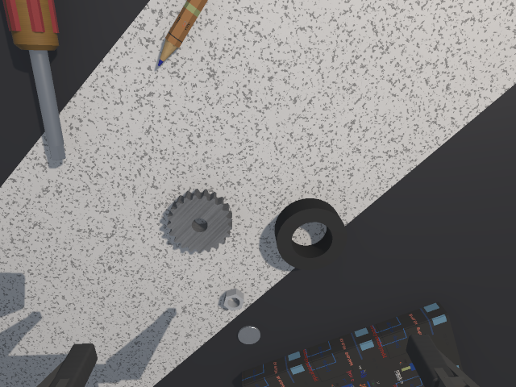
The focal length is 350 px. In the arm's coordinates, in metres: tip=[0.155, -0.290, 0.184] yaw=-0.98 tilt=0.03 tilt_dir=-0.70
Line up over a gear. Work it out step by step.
Gear: pixel (197, 230)
Where the gripper would land: (244, 174)
Offset right in the picture: about -0.037 m
Offset up in the picture: about -0.041 m
Picture right, in the arm's axes = (cos(yaw), sin(yaw)) = (cos(-0.98), sin(-0.98)) = (0.557, -0.830)
Picture up, in the arm's axes = (-sin(yaw), cos(yaw)) = (0.830, 0.557)
Move = offset right * picture right + offset up * picture up = -0.037 * (0.557, -0.830) + (-0.041) * (0.830, 0.557) = (-0.055, 0.008) m
Target = tip + move = (0.155, -0.290) + (-0.055, 0.008) = (0.100, -0.282) m
Distance to move = sqrt((-0.055)^2 + 0.008^2) = 0.056 m
Lined up to begin with (within 0.02 m)? 0.056 >= 0.02, so no
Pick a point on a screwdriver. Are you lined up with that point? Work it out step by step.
Screwdriver: pixel (39, 39)
Where the gripper would land: (244, 174)
Offset right in the picture: about -0.118 m
Offset up in the picture: about 0.094 m
Picture right, in the arm's axes = (cos(yaw), sin(yaw)) = (cos(-0.98), sin(-0.98)) = (0.557, -0.830)
Picture up, in the arm's axes = (-sin(yaw), cos(yaw)) = (0.830, 0.557)
Move = offset right * picture right + offset up * picture up = -0.118 * (0.557, -0.830) + 0.094 * (0.830, 0.557) = (0.012, 0.150) m
Target = tip + move = (0.155, -0.290) + (0.012, 0.150) = (0.167, -0.140) m
Distance to move = sqrt(0.012^2 + 0.150^2) = 0.150 m
Lined up (within 0.02 m)? 0.150 >= 0.02, so no
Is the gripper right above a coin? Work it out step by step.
Coin: pixel (249, 334)
Where the gripper would land: (244, 174)
Offset right in the picture: about 0.002 m
Offset up in the picture: about -0.159 m
Picture right, in the arm's axes = (cos(yaw), sin(yaw)) = (cos(-0.98), sin(-0.98)) = (0.557, -0.830)
Picture up, in the arm's axes = (-sin(yaw), cos(yaw)) = (0.830, 0.557)
Move = offset right * picture right + offset up * picture up = 0.002 * (0.557, -0.830) + (-0.159) * (0.830, 0.557) = (-0.131, -0.090) m
Target = tip + move = (0.155, -0.290) + (-0.131, -0.090) = (0.024, -0.380) m
Distance to move = sqrt((-0.131)^2 + (-0.090)^2) = 0.159 m
Lined up (within 0.02 m)? 0.159 >= 0.02, so no
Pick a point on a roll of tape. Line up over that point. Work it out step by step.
Roll of tape: pixel (314, 251)
Where the gripper would land: (244, 174)
Offset right in the picture: about 0.056 m
Offset up in the picture: about -0.064 m
Picture right, in the arm's axes = (cos(yaw), sin(yaw)) = (cos(-0.98), sin(-0.98)) = (0.557, -0.830)
Picture up, in the arm's axes = (-sin(yaw), cos(yaw)) = (0.830, 0.557)
Move = offset right * picture right + offset up * picture up = 0.056 * (0.557, -0.830) + (-0.064) * (0.830, 0.557) = (-0.022, -0.082) m
Target = tip + move = (0.155, -0.290) + (-0.022, -0.082) = (0.133, -0.372) m
Distance to move = sqrt((-0.022)^2 + (-0.082)^2) = 0.085 m
Lined up to begin with (within 0.02 m)? 0.085 >= 0.02, so no
